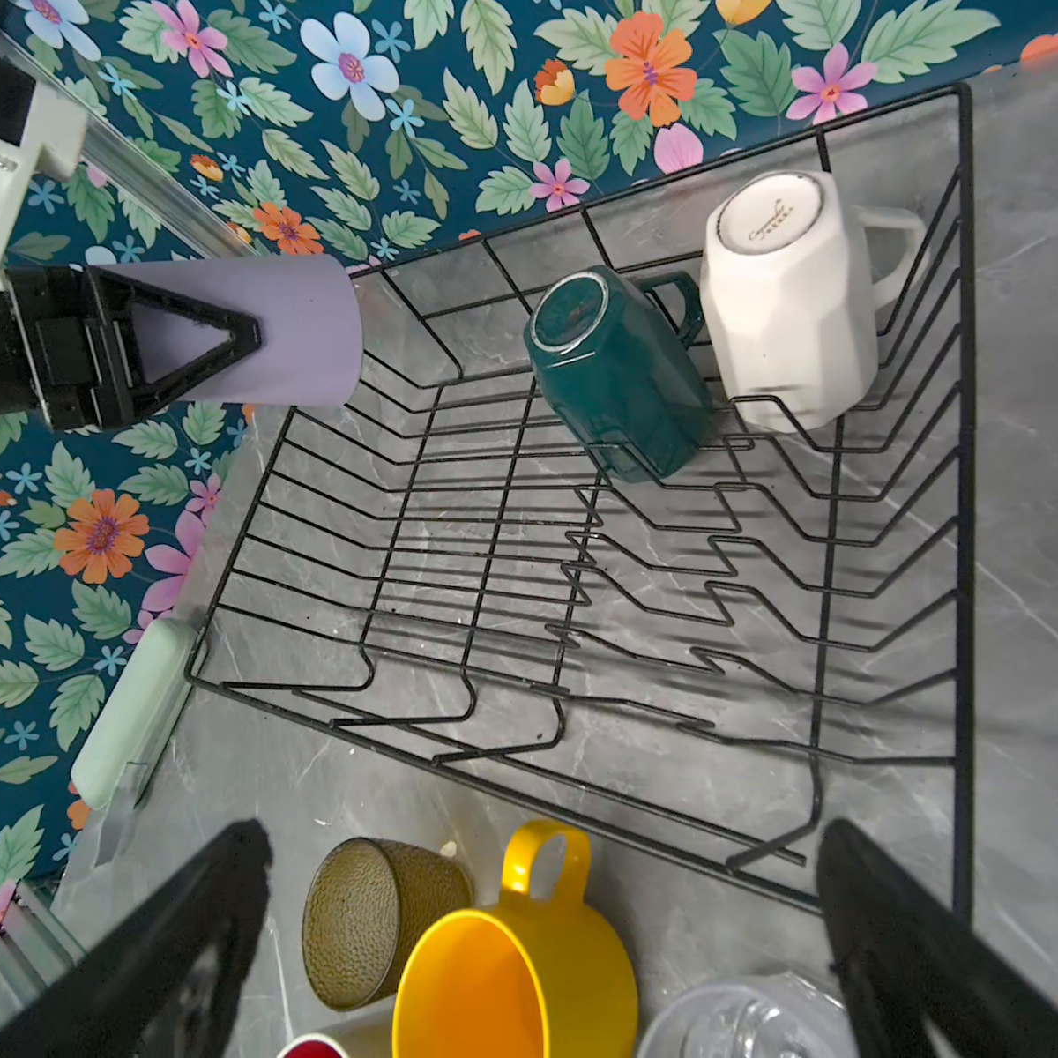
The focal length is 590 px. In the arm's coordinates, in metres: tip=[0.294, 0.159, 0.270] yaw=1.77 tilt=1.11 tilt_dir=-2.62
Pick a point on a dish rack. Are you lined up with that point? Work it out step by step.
Dish rack: at (680, 659)
Spot straight below the gripper: (760, 870)
Gap right in the image ~ -0.054 m
Gap up in the image ~ 0.107 m
Image right, in the arm's axes = (cos(yaw), sin(yaw)) = (cos(1.77), sin(1.77)) = (-0.198, 0.980)
Image up, in the arm's axes = (-sin(yaw), cos(yaw)) = (-0.980, -0.198)
Move = gap right * image right + gap up * image up = -0.054 * (-0.198, 0.980) + 0.107 * (-0.980, -0.198) = (-0.094, -0.074) m
Goal = tip + move = (0.294, 0.159) + (-0.094, -0.074) = (0.200, 0.085) m
Distance to move = sqrt((-0.094)**2 + (-0.074)**2) = 0.120 m
Lined up (within 0.02 m)? 0.120 >= 0.02, so no
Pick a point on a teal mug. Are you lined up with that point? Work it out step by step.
Teal mug: at (627, 394)
Spot straight below the gripper: (760, 870)
Gap right in the image ~ -0.028 m
Gap up in the image ~ 0.209 m
Image right, in the arm's axes = (cos(yaw), sin(yaw)) = (cos(1.77), sin(1.77)) = (-0.198, 0.980)
Image up, in the arm's axes = (-sin(yaw), cos(yaw)) = (-0.980, -0.198)
Move = gap right * image right + gap up * image up = -0.028 * (-0.198, 0.980) + 0.209 * (-0.980, -0.198) = (-0.199, -0.069) m
Goal = tip + move = (0.294, 0.159) + (-0.199, -0.069) = (0.095, 0.090) m
Distance to move = sqrt((-0.199)**2 + (-0.069)**2) = 0.211 m
Lined up (within 0.02 m)? 0.211 >= 0.02, so no
